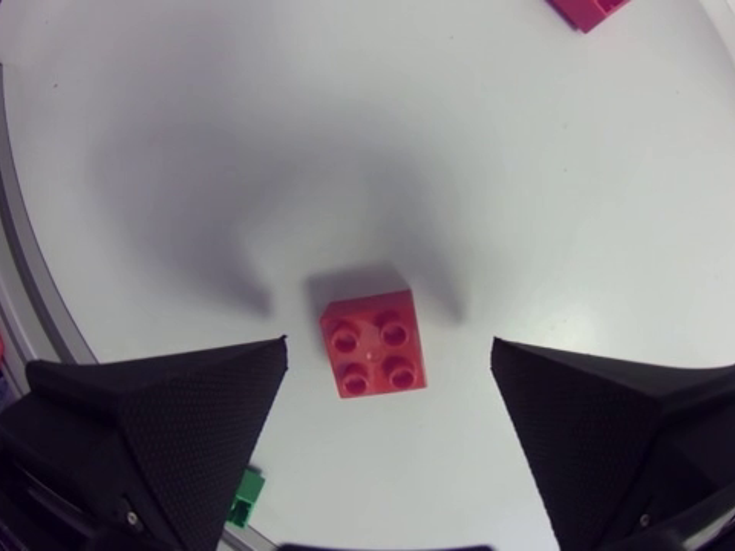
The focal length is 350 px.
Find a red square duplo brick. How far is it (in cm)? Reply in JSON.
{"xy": [368, 323], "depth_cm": 11.1}
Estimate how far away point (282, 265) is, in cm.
12.7
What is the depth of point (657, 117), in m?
0.114
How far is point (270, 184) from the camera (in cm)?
12.2
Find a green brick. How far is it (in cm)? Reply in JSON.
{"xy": [248, 490], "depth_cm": 12.8}
